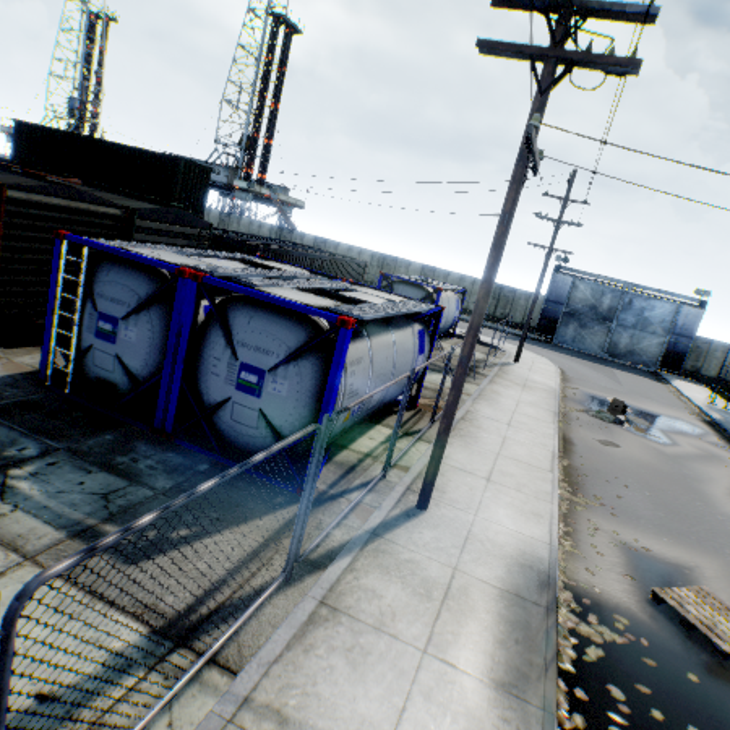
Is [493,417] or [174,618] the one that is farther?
[493,417]

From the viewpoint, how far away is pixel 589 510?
37.1 ft

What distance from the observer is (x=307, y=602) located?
244 inches

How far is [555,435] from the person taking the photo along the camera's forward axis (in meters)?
15.6

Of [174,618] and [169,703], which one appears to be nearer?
[169,703]

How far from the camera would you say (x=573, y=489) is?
12.3m

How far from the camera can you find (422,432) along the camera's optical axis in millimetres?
12452

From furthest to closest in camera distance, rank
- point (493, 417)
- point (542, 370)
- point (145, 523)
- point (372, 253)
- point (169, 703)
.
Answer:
point (372, 253) → point (542, 370) → point (493, 417) → point (169, 703) → point (145, 523)

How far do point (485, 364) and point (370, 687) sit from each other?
1846 cm

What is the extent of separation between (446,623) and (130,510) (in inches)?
174

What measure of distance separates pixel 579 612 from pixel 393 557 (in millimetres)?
2892

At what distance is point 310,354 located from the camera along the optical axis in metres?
8.32

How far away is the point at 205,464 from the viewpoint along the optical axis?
8.82m

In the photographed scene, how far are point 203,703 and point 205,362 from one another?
5437 mm

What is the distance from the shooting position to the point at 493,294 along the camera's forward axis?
4463cm

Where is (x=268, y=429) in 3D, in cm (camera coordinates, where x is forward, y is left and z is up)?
(868, 159, -106)

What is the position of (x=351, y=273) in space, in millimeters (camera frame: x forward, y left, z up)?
(29520, 752, 5217)

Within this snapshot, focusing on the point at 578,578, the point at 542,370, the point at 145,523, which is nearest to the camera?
the point at 145,523

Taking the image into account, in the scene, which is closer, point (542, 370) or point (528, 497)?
point (528, 497)

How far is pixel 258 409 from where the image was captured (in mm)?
8614

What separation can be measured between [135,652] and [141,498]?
2.75 meters

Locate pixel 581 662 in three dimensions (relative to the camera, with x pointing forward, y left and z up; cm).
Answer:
(659, -276, -379)

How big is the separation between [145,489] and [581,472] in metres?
10.7
